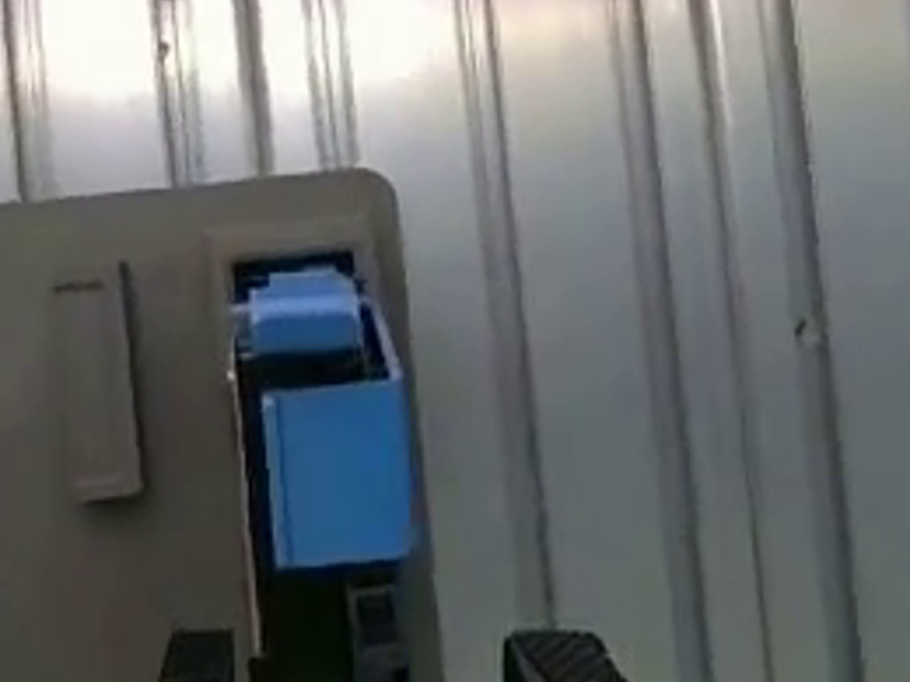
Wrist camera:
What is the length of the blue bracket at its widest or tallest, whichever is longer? roughly 0.043 m
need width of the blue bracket roughly 0.022 m
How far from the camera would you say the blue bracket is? roughly 0.204 m
